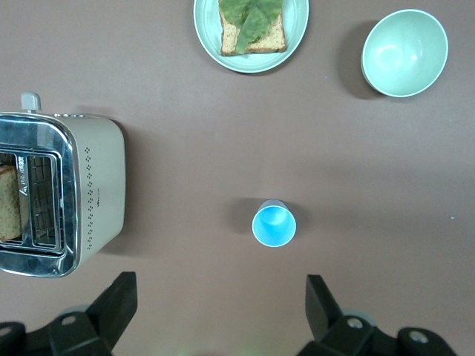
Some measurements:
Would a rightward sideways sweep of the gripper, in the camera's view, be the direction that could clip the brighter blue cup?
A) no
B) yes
B
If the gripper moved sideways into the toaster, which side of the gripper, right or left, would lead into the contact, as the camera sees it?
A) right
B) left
B
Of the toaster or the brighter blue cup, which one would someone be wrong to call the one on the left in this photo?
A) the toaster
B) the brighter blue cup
B
